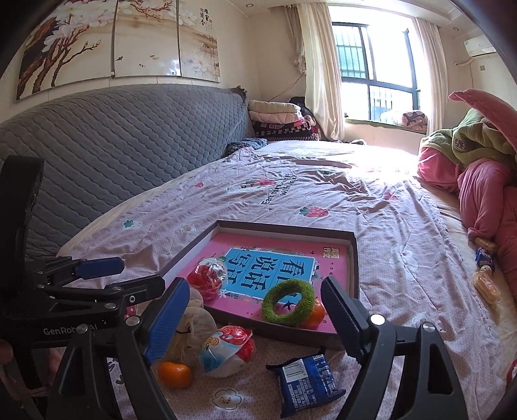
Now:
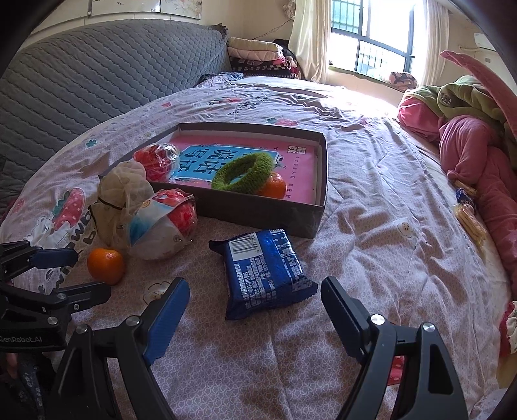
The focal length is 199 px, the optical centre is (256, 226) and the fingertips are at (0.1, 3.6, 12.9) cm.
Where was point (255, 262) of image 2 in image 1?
[302, 382]
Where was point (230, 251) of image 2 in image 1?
[284, 375]
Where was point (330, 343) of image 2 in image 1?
out of view
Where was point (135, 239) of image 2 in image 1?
[210, 369]
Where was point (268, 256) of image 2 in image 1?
[311, 378]
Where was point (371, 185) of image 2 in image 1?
[396, 283]
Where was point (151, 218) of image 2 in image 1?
[222, 356]
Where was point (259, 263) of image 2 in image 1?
[305, 383]
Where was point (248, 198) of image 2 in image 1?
[296, 330]
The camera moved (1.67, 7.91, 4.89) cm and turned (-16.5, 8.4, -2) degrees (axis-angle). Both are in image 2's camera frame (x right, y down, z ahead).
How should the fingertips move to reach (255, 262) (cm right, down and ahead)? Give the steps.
In image 1: (302, 382)
Lens distortion: too large to triangulate
Estimated depth ≈ 13.6 cm
Right of the camera = (x − centre x) × depth ÷ focal length = (255 − 256) × 13.6 ÷ 199 = -0.1 cm
Down from the camera = (y − centre y) × depth ÷ focal length = (262 − 226) × 13.6 ÷ 199 = 2.5 cm
From the fingertips = (right, down, depth) − fingertips = (-0.1, 2.5, 13.6) − (0.1, 3.6, 12.9) = (-0.2, -1.1, 0.7) cm
Would the fingertips close on that exact spot? maybe
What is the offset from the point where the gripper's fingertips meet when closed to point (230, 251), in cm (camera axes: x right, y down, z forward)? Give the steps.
In image 1: (284, 375)
Lens distortion: too large to triangulate
Estimated depth ≈ 14.2 cm
Right of the camera = (x − centre x) × depth ÷ focal length = (230 − 256) × 14.2 ÷ 199 = -1.9 cm
Down from the camera = (y − centre y) × depth ÷ focal length = (251 − 226) × 14.2 ÷ 199 = 1.8 cm
From the fingertips = (right, down, depth) − fingertips = (-1.9, 1.8, 14.2) − (0.1, 3.6, 12.9) = (-2.0, -1.8, 1.3) cm
Would the fingertips close on that exact spot? no
